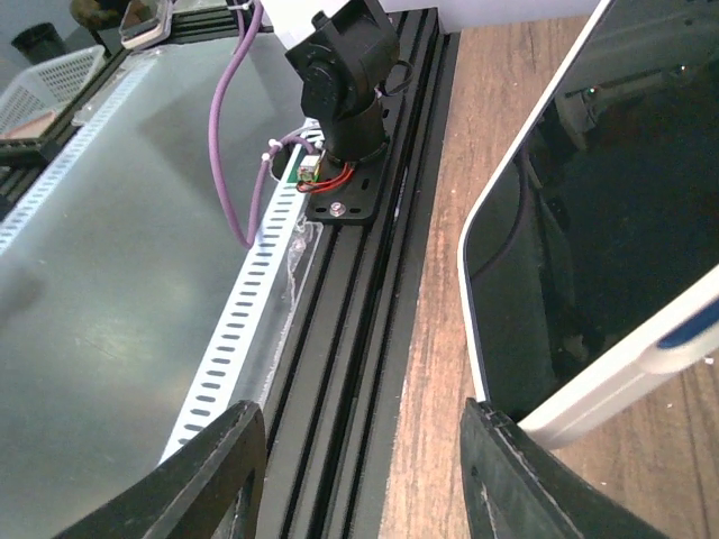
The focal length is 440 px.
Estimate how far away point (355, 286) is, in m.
0.386
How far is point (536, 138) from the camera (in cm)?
11.6
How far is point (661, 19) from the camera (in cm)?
8.5
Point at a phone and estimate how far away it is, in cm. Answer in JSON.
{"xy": [146, 23], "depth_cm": 78.5}
